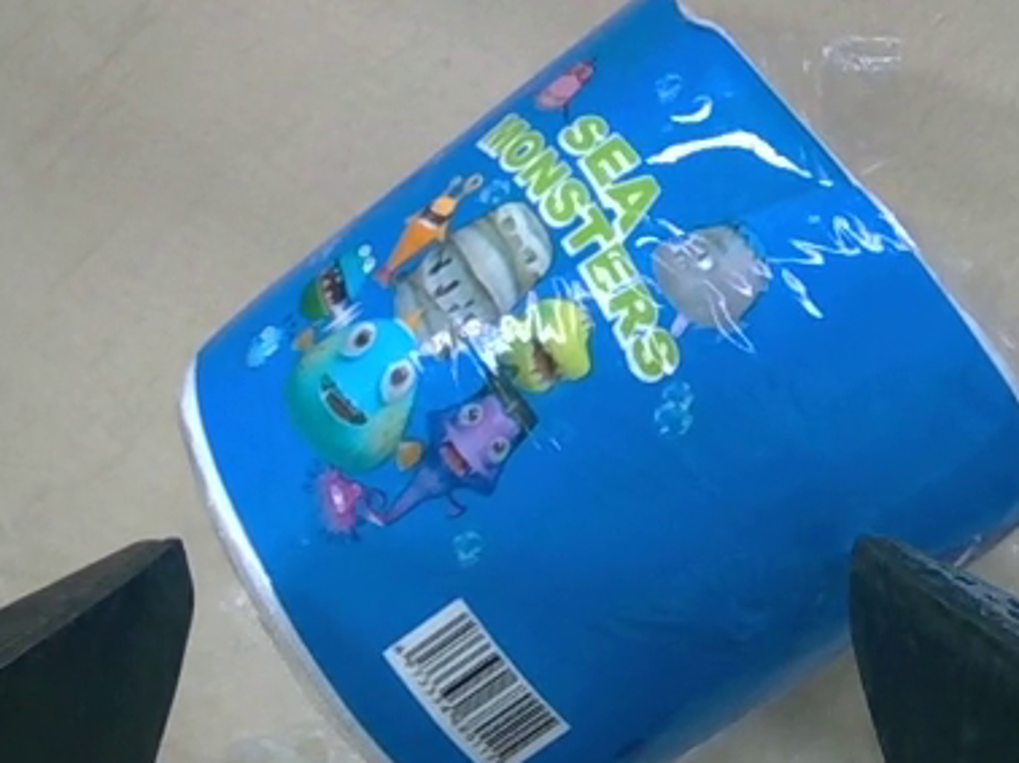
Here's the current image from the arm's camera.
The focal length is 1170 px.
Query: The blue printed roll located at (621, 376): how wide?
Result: Around 99 millimeters.
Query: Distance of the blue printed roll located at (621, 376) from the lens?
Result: Around 156 millimeters.
